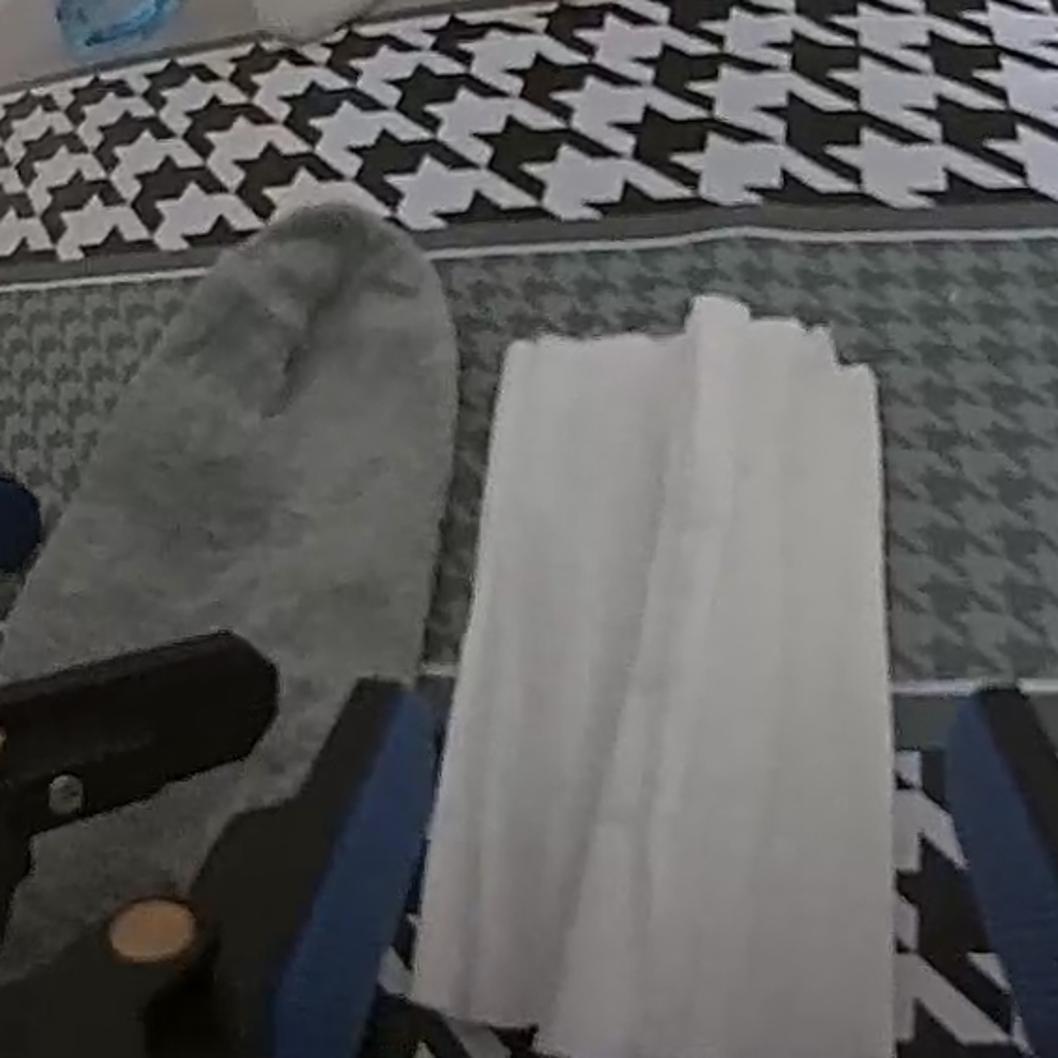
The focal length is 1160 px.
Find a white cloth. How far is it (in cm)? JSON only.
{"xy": [658, 872], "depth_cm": 13.4}
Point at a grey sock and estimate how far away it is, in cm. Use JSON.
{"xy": [262, 491], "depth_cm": 19.8}
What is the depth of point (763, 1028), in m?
0.122
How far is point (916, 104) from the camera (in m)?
0.266
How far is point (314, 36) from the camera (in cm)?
34.9
